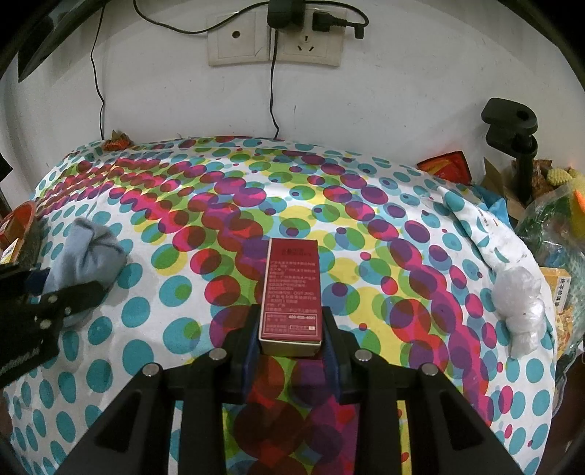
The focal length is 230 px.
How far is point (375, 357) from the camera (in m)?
0.07
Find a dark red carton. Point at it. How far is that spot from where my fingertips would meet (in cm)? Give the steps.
Where the fingertips would meet: pixel (290, 314), depth ≈ 12.9 cm
Dark red carton: pixel (291, 289), depth ≈ 10.9 cm
Forward = object depth - fingertip depth = 10.9 - 12.9 = -2.0 cm
Right of the fingertips ≈ 0.1 cm
Down from the fingertips ≈ -1.9 cm
Total distance = √(forward² + right² + down²) = √((-2.0)² + 0.1² + (-1.9)²) = 2.8 cm
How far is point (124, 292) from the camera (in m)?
0.13
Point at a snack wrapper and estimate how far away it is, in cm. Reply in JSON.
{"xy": [115, 143], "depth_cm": 29.4}
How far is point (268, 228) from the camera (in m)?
0.18
